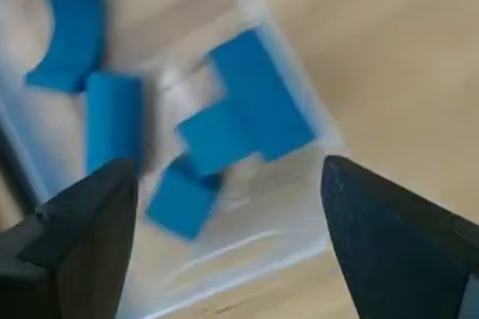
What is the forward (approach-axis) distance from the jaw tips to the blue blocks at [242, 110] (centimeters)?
That'd be 10.9 centimeters.
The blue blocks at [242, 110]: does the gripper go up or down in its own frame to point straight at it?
Move the gripper down.
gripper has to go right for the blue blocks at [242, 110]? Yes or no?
Yes
